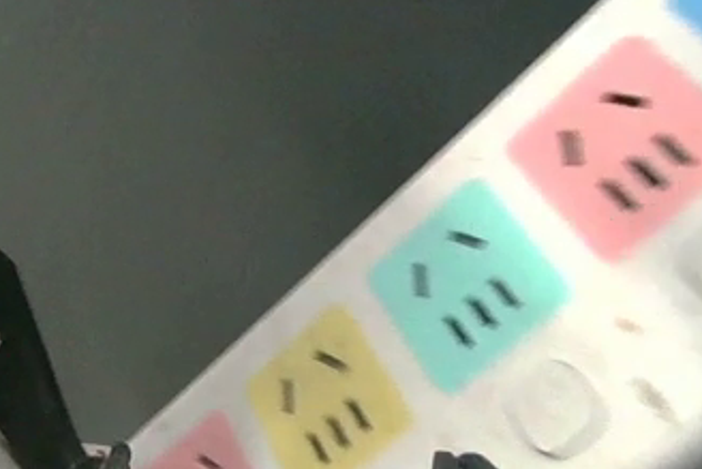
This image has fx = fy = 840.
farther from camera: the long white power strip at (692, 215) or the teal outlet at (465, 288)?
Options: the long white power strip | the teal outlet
the teal outlet
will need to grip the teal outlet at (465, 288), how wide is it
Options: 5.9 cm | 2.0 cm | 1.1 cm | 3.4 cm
3.4 cm
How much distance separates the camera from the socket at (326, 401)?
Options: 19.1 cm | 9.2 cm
19.1 cm
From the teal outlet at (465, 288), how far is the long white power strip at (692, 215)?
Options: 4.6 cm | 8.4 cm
4.6 cm
